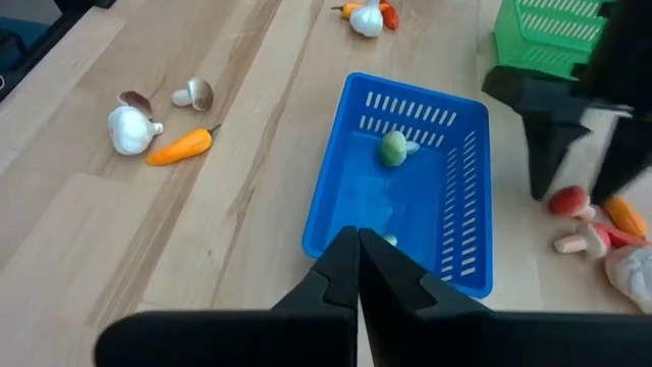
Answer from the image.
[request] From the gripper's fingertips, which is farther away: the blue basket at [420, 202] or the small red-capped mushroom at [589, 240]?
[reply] the small red-capped mushroom
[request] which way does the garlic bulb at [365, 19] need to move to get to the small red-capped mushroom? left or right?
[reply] right
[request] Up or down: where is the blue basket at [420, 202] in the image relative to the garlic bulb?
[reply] down
